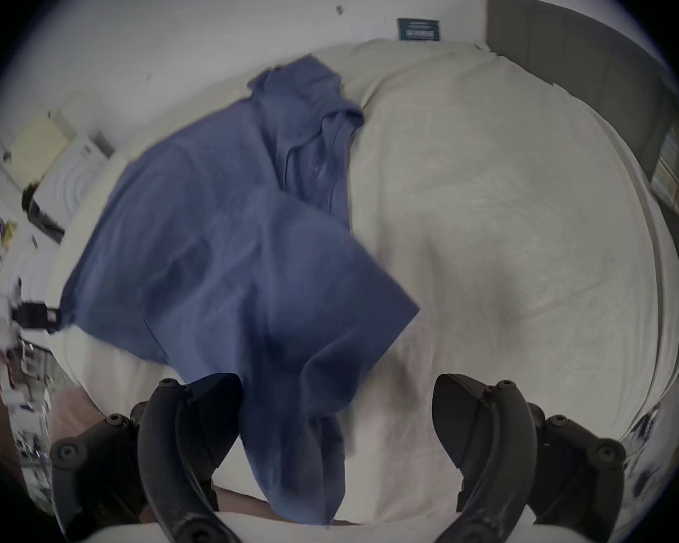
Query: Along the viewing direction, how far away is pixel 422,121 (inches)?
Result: 7.3
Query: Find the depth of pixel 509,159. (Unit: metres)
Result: 0.151
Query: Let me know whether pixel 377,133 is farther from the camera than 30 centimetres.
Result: Nope.
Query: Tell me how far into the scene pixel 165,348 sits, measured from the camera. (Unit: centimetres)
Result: 12.0
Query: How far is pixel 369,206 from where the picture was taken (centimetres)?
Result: 15.4
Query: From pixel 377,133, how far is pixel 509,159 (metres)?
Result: 0.132
